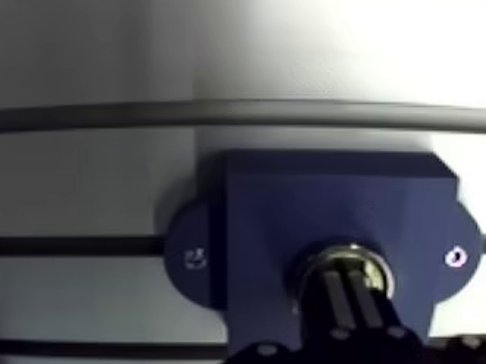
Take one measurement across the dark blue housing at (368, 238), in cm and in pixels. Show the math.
True size: about 11.6 cm
Edges: (165, 257), (479, 229)
Size in the image = sqrt((479 - 165)^2 + (257 - 229)^2) = 315 px
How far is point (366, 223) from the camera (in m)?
0.178
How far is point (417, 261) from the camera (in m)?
0.184
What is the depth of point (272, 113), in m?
0.190
